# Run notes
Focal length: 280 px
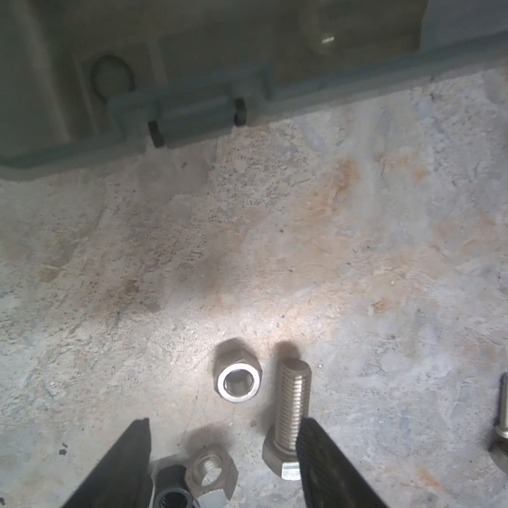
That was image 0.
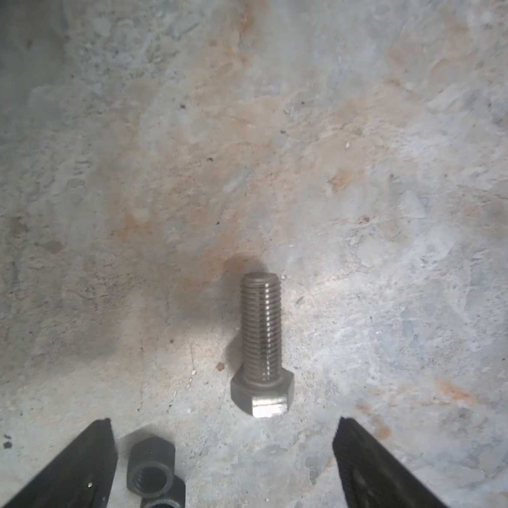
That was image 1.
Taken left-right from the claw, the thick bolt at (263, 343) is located 16 mm right.
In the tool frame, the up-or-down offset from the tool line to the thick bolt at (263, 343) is 15 mm up.
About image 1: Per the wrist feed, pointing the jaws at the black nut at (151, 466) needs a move down.
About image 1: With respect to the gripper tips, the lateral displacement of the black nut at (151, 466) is 32 mm left.
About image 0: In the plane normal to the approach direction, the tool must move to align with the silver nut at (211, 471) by 6 mm left and 75 mm down.
